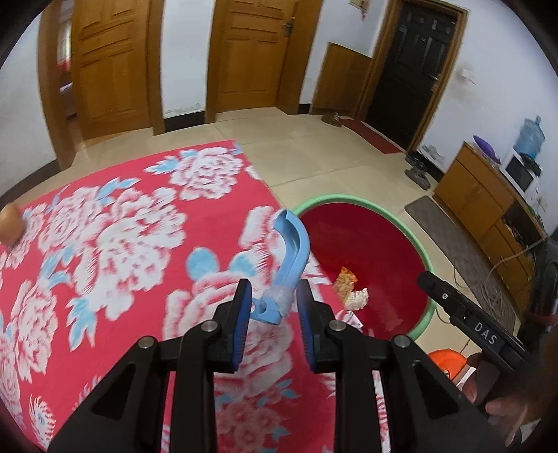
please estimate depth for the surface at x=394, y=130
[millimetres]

~2113mm.

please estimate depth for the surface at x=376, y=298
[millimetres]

~403mm.

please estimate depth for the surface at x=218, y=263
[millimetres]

~208mm.

